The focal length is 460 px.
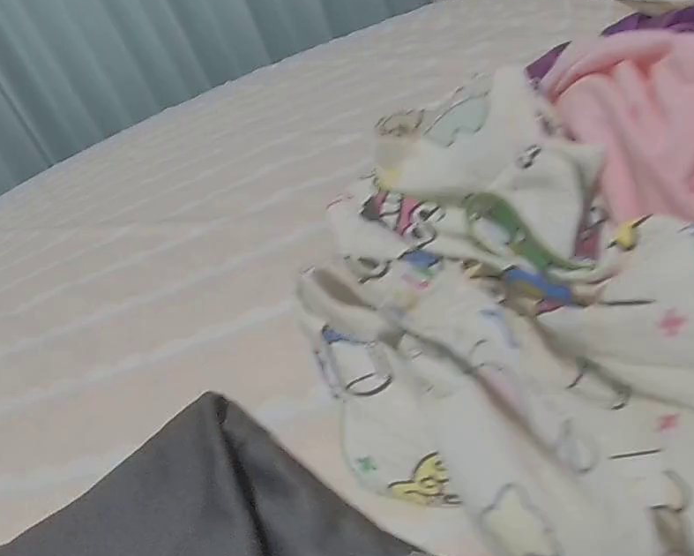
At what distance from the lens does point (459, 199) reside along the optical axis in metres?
0.210

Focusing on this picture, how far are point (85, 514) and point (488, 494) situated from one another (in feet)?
0.530

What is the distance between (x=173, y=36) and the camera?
1265mm

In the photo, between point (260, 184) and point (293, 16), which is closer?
point (260, 184)

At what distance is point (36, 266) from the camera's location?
452 mm

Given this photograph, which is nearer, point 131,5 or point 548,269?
point 548,269

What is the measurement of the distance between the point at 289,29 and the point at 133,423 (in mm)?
1433

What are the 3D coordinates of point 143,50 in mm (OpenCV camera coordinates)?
(-573, -723, 1254)

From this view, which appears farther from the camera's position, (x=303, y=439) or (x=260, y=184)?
(x=260, y=184)

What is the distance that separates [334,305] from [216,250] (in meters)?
0.208

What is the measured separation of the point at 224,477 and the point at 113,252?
1.066 feet

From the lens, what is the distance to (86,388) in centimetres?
25.2

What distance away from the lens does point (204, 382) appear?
0.778 feet

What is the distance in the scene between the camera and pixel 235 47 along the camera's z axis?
1344 mm

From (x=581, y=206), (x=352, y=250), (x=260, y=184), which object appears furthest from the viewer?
(x=260, y=184)

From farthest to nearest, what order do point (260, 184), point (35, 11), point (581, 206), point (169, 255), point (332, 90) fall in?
1. point (35, 11)
2. point (332, 90)
3. point (260, 184)
4. point (169, 255)
5. point (581, 206)

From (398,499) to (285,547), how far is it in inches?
1.84

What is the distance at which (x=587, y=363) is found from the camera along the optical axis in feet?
0.555

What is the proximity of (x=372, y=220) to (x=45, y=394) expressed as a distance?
0.238m

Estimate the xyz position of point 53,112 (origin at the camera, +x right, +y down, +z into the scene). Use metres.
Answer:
(-0.901, -0.576, 1.243)

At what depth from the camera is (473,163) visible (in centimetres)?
20.9

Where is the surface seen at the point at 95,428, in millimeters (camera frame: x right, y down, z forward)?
(-139, 85, 222)

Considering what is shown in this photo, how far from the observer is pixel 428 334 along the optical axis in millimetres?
170
